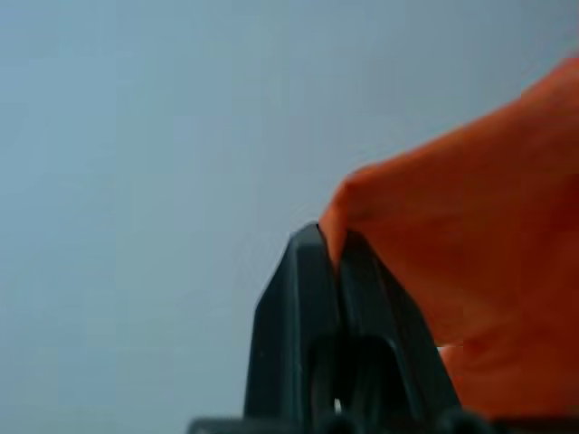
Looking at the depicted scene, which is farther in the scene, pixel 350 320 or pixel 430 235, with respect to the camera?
pixel 430 235

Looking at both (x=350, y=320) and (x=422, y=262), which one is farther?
(x=422, y=262)

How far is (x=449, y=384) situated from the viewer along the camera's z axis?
6.1 centimetres

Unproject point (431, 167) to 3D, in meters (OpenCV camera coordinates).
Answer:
(0.031, -0.011, 0.077)

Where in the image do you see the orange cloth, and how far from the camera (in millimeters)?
(469,261), 101 millimeters

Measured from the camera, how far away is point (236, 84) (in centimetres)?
46.7

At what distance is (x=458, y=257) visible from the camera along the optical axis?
0.327ft

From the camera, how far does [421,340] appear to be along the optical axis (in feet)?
0.212

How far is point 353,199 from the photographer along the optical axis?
7.9 cm

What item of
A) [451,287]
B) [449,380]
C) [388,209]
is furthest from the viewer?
[451,287]

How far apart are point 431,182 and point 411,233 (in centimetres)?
1.7

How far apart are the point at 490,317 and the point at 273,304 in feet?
0.277

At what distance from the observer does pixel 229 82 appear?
467 mm

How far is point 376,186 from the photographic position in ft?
0.257

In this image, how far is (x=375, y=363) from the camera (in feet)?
0.204

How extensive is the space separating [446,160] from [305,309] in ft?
0.144

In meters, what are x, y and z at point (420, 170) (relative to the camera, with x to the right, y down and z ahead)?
(0.028, -0.010, 0.077)
